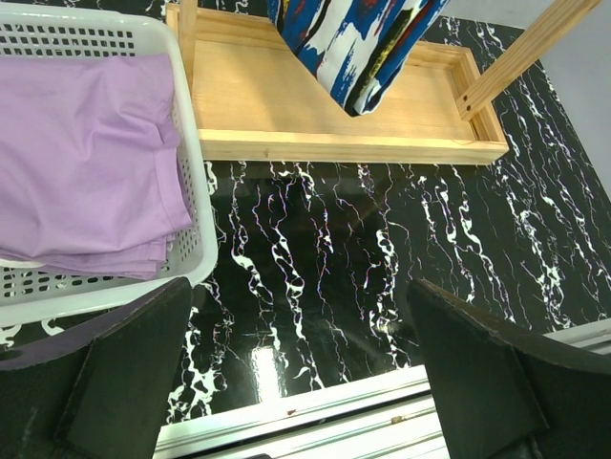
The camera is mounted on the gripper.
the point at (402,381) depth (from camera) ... 0.497 m
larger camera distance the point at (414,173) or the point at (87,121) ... The point at (414,173)
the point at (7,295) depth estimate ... 0.402 m
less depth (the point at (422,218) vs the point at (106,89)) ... The point at (106,89)
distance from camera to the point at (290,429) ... 0.439 m
